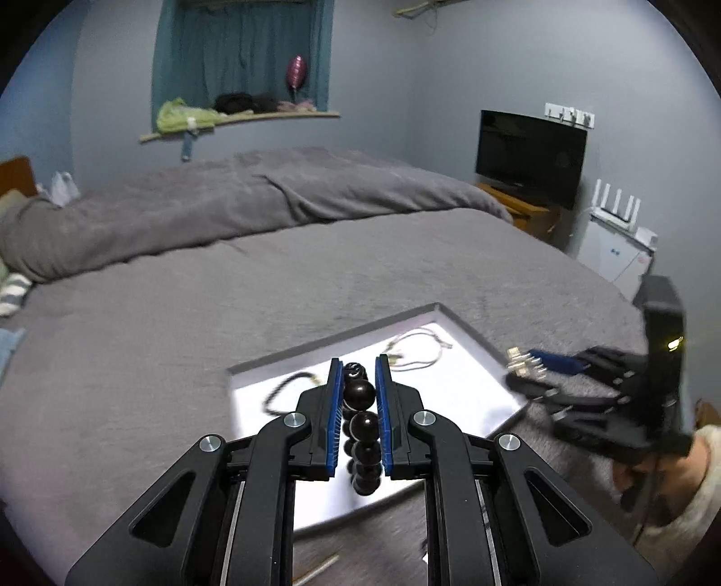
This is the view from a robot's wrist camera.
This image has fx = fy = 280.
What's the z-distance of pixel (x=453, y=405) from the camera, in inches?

About 10.8 inches

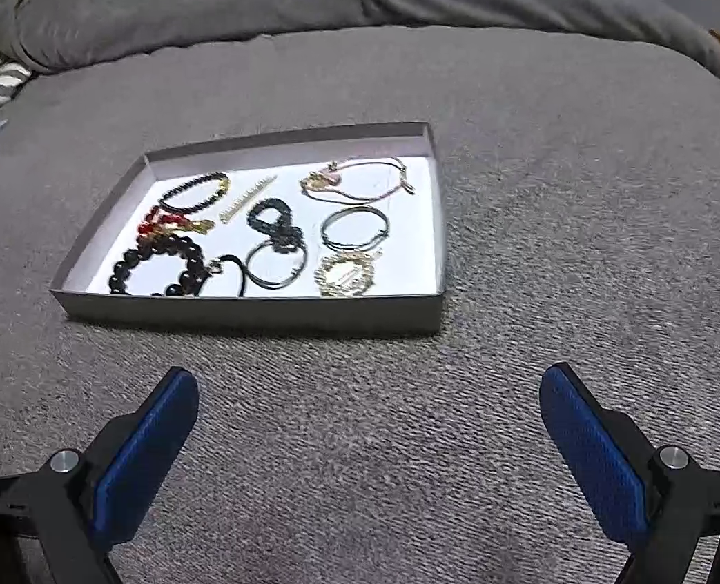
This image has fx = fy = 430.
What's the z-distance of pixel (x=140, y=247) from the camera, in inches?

About 12.6 inches

